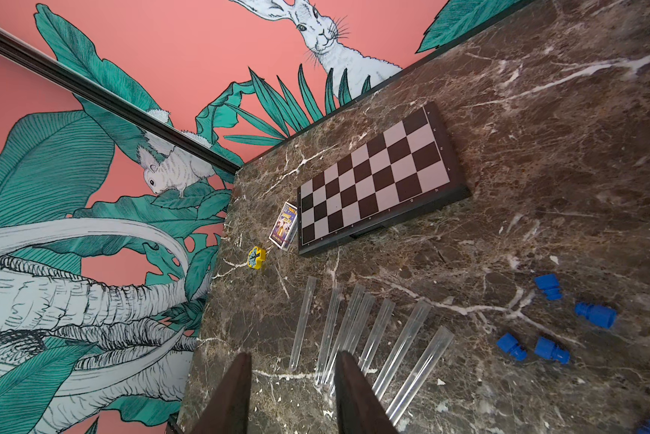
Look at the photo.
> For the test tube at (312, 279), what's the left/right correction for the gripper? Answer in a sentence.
The TCP must translate sideways to align with the test tube at (312, 279), by 1.5 inches to the right.
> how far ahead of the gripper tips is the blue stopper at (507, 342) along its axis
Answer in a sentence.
The approach depth from the fingertips to the blue stopper at (507, 342) is about 4.1 inches.
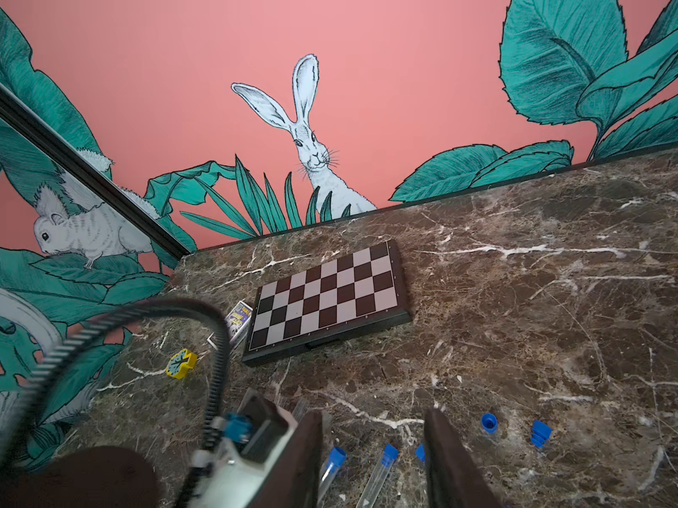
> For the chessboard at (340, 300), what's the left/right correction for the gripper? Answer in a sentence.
The TCP must translate sideways to align with the chessboard, by 1.9 inches to the left.
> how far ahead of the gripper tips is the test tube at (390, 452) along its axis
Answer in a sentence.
The approach depth from the fingertips to the test tube at (390, 452) is about 5.3 inches.
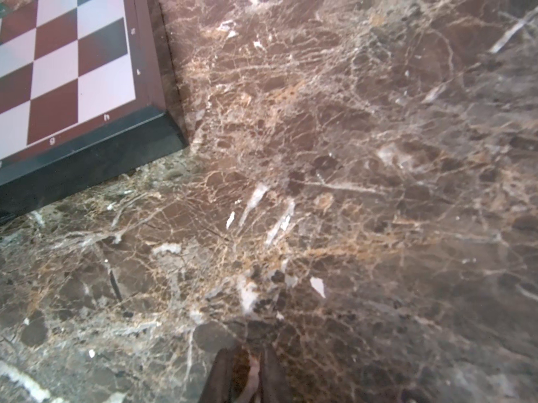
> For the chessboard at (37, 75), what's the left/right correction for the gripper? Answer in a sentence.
The TCP must translate sideways to align with the chessboard at (37, 75), by 4.9 inches to the left.
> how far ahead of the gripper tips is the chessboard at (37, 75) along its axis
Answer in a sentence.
The approach depth from the fingertips to the chessboard at (37, 75) is about 4.1 inches.
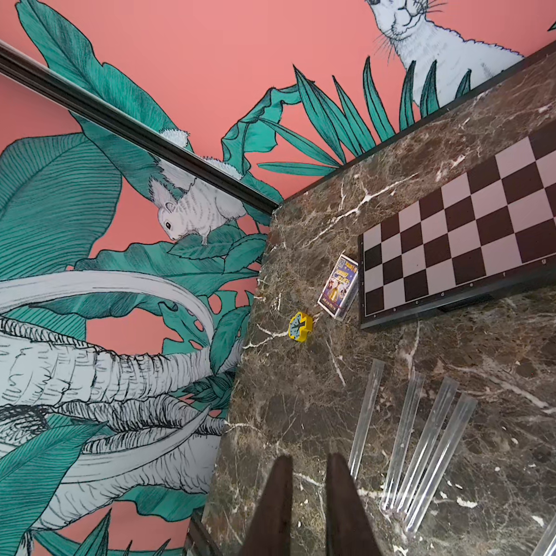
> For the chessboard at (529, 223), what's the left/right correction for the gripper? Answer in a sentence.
The TCP must translate sideways to align with the chessboard, by 8.2 inches to the right.
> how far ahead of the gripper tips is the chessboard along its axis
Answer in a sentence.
The approach depth from the fingertips to the chessboard is about 8.9 inches.
